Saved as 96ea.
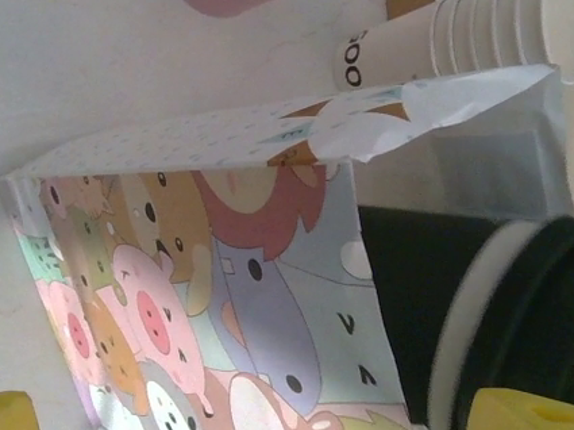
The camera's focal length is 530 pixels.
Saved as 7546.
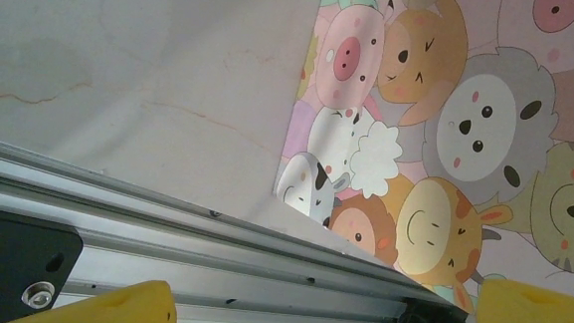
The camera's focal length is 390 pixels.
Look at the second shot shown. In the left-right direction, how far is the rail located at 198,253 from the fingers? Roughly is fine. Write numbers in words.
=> left by three inches
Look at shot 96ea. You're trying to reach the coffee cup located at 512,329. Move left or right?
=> right
